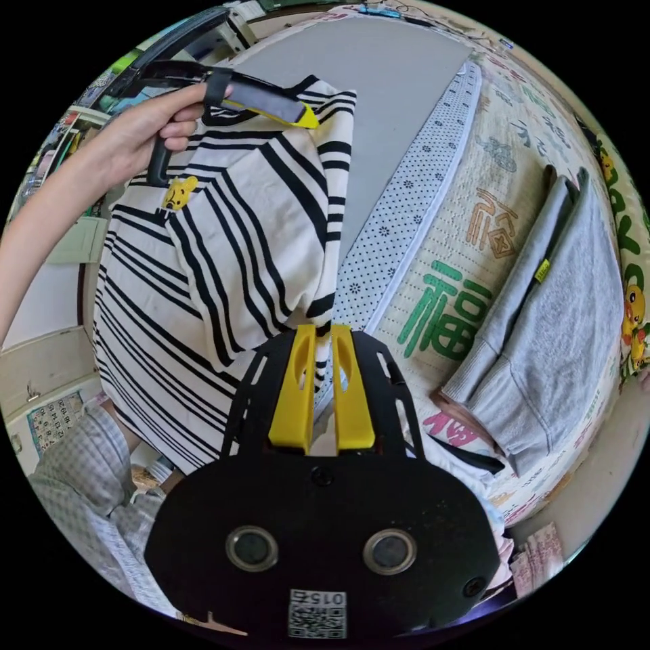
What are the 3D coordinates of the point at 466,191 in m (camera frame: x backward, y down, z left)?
(-0.227, -0.255, -0.252)

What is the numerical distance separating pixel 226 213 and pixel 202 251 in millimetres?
85

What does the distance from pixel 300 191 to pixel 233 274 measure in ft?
0.591

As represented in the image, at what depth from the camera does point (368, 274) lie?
11.22 inches

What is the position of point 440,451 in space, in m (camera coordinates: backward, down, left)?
(-0.284, 0.226, -0.219)

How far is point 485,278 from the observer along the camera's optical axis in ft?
0.835

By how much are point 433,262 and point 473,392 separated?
0.222 meters

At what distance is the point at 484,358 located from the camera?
23.5 cm

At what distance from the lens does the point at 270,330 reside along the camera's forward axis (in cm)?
30.8

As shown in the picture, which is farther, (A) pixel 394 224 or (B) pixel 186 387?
(B) pixel 186 387

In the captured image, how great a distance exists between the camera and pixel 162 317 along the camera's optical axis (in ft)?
1.131

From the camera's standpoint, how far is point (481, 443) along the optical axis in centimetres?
32.4

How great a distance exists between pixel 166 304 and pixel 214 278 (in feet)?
0.520

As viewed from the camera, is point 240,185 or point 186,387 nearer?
point 240,185

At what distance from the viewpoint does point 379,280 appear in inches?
11.19

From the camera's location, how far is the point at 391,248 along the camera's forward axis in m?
0.270

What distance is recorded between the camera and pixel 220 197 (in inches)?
10.83

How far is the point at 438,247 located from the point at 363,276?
13.7 centimetres

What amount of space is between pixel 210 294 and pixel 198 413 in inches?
11.55

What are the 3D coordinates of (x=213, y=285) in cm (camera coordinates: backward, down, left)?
(-31.4, -9.0, 21.0)
